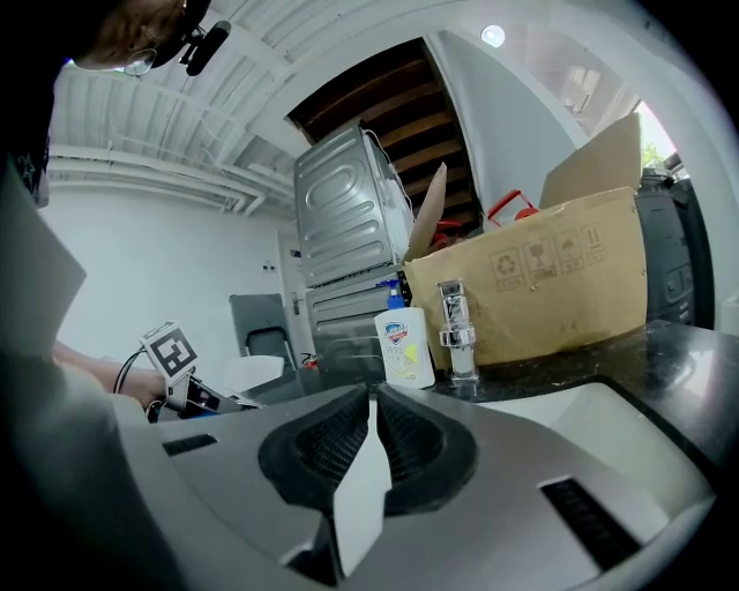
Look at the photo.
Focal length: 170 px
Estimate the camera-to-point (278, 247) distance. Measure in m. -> about 2.46 m
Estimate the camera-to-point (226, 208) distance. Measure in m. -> about 1.69 m
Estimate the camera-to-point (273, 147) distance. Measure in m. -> about 1.42 m
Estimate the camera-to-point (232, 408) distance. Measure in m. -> about 0.22 m
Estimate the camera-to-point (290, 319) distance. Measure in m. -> about 2.42 m
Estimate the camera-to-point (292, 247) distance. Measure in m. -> about 2.72 m
